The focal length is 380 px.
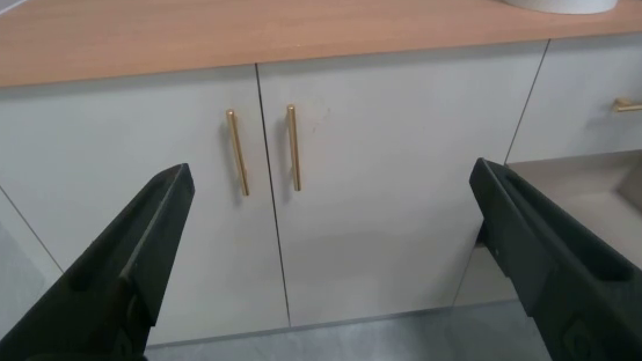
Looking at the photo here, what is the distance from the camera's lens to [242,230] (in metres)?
0.65

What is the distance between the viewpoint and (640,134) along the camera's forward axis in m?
0.69

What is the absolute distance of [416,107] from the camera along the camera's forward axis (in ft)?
1.83

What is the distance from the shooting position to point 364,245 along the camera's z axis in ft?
2.42

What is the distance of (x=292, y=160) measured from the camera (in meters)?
0.55

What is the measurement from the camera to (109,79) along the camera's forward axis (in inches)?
17.51

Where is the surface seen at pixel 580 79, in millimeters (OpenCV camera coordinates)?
(381, -150, 586)

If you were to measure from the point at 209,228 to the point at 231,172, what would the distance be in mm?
124

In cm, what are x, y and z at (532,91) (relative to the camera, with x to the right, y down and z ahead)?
(31.2, -13.1, 58.5)

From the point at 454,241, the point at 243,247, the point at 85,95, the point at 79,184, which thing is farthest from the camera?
the point at 454,241

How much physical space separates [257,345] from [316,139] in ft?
2.13

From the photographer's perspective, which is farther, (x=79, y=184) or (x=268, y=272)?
(x=268, y=272)

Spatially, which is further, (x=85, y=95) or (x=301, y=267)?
(x=301, y=267)

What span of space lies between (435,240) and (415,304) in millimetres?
230

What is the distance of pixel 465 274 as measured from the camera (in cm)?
86.9

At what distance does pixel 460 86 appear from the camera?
55.1 centimetres

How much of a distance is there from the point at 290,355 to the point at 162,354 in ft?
1.05

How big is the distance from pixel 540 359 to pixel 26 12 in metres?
1.27

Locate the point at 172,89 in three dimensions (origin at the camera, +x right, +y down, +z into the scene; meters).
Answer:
(-0.185, -0.113, 0.468)

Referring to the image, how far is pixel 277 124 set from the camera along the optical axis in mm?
529

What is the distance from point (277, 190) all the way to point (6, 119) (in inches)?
14.20

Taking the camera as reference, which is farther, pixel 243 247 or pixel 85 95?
pixel 243 247

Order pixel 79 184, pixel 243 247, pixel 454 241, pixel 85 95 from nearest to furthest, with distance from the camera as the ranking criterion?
pixel 85 95
pixel 79 184
pixel 243 247
pixel 454 241
